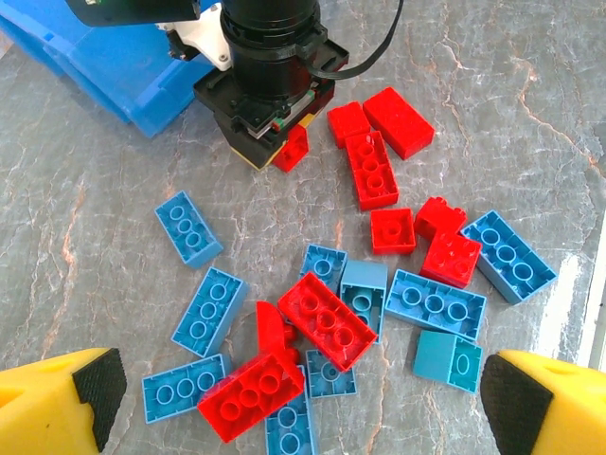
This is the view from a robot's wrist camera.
Of the teal-blue lego located at 447,359 and the blue brick located at 509,264, the fingertips are closer to the teal-blue lego.
